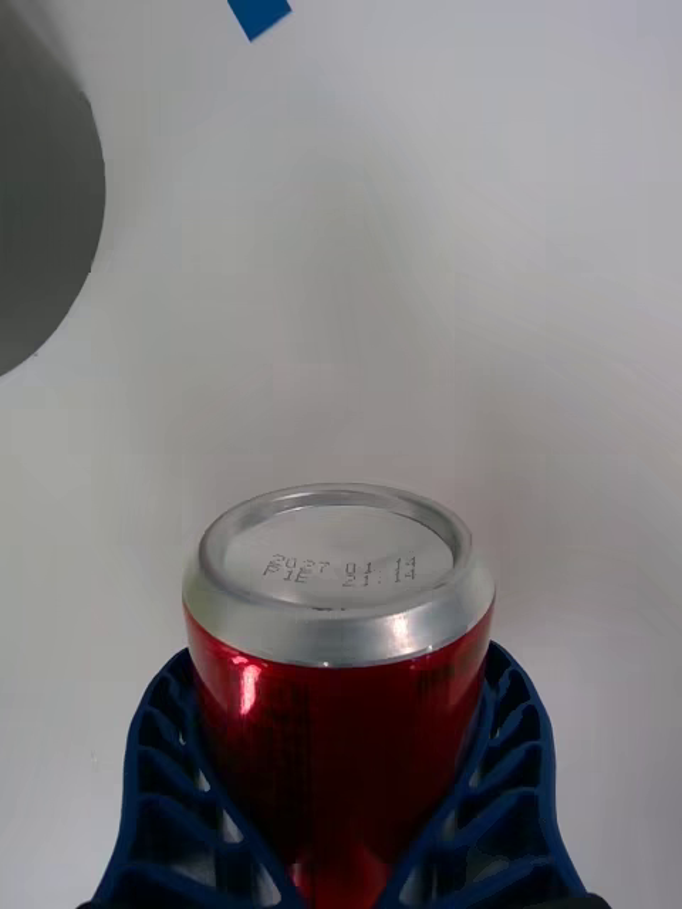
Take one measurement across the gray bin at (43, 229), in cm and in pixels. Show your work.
True size: about 12.5 cm
Opposite edges: (52, 34), (52, 334)
Size in the image = 334 - 34 = 300 px
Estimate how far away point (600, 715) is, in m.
0.18
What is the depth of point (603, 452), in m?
0.18
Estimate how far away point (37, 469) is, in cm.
22.5
